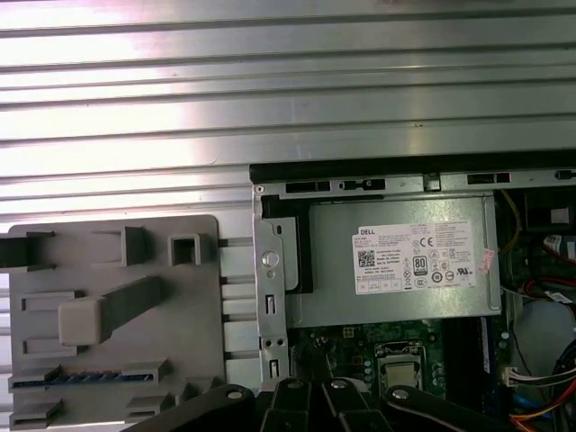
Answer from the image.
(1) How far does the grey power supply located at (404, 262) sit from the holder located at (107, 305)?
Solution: 20.3 cm
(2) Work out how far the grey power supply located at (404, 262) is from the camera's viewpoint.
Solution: 22.5 cm
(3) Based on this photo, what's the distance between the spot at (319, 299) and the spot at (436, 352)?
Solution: 21.3 cm
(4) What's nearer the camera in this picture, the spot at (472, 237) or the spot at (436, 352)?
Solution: the spot at (472, 237)
